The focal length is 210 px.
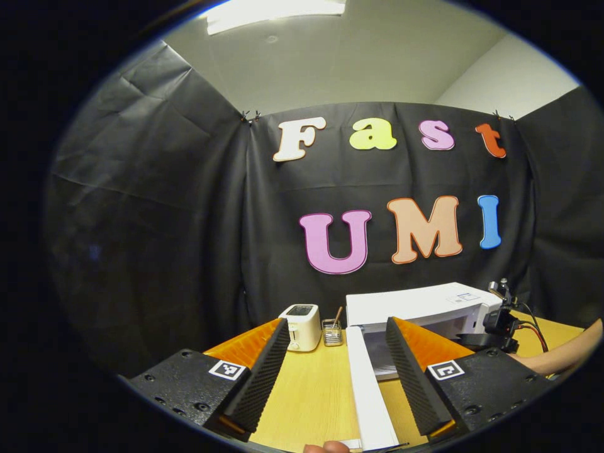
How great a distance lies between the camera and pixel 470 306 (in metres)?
0.297

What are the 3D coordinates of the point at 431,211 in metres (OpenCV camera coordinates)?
(0.543, -0.076, 0.719)

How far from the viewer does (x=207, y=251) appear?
733 mm

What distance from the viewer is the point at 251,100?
122.4 centimetres

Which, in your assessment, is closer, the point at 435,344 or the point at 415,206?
the point at 435,344

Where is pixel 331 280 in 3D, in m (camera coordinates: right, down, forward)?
(0.119, 0.254, 0.801)

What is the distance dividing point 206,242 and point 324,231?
49.4 cm

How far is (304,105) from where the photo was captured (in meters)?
1.200

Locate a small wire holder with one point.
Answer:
[332, 332]

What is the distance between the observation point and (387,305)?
1.439ft

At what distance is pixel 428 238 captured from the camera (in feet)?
2.319

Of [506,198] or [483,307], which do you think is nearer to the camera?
[483,307]

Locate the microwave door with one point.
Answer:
(371, 396)

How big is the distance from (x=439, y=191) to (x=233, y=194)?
0.941 metres

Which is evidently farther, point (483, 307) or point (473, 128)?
point (473, 128)

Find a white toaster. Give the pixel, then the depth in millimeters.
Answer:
(302, 328), 573 millimeters

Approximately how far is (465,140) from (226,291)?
1448mm

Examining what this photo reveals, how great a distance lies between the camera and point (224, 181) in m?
0.868

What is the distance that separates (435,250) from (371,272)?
0.298m

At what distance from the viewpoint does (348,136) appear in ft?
2.910
